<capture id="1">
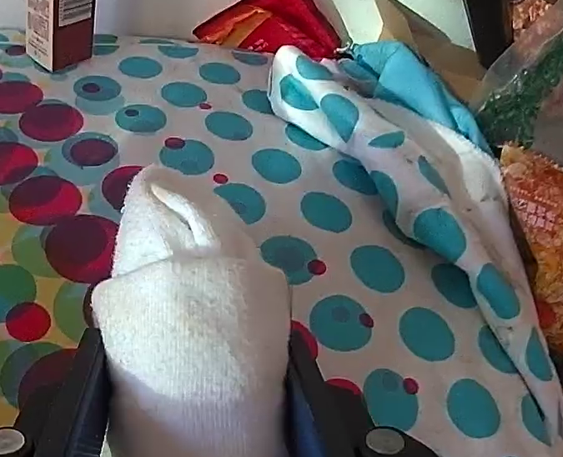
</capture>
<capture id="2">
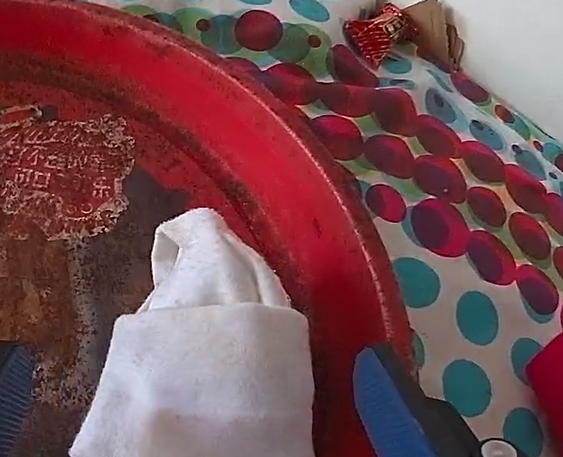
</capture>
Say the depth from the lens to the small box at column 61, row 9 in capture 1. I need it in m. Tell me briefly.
0.219 m from the camera.
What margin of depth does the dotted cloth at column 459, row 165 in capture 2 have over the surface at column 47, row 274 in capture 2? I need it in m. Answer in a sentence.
It's 0.102 m farther away.
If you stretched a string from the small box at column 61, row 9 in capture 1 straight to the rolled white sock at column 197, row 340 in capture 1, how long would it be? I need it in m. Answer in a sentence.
The distance is about 0.201 m.
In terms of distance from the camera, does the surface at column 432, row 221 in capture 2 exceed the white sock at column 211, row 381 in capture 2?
Yes.
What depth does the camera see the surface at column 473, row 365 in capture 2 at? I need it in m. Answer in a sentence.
The depth is 0.196 m.
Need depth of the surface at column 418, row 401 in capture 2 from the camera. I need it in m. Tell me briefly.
0.093 m, roughly.
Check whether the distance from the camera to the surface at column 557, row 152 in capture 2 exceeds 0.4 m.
No.
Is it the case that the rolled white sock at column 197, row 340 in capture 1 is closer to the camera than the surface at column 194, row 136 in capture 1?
Yes.
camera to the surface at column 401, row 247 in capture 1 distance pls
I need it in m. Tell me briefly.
Estimated at 0.222 m.
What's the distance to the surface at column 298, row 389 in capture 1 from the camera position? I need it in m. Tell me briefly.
Somewhere near 0.096 m.
